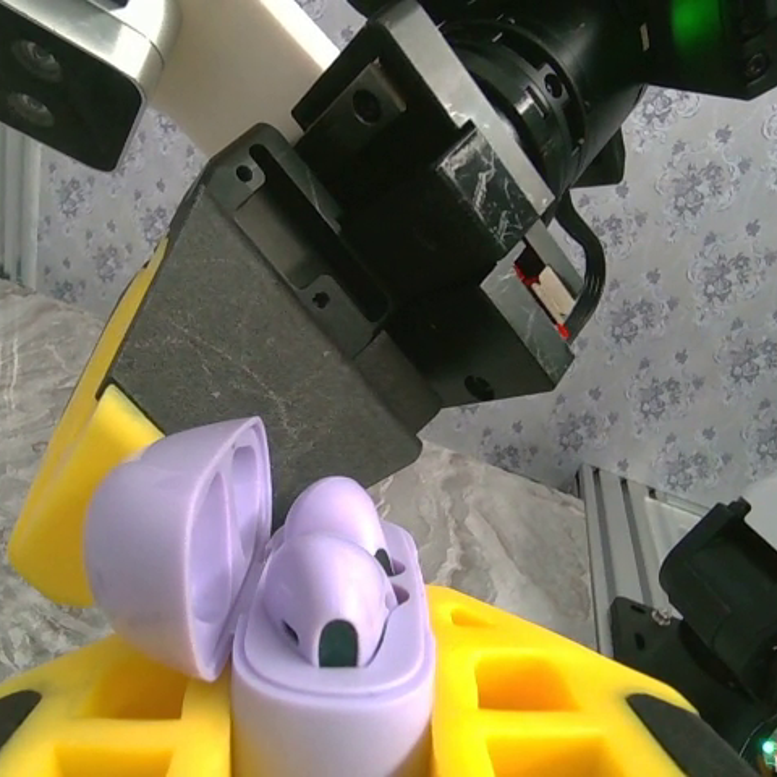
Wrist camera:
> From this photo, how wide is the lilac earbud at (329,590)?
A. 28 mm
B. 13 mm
B.
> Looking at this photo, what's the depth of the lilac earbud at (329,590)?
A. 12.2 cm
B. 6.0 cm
B.
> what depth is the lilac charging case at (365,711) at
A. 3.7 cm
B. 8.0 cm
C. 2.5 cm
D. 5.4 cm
D.
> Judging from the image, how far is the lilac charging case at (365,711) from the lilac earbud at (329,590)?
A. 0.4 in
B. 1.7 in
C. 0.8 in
A.
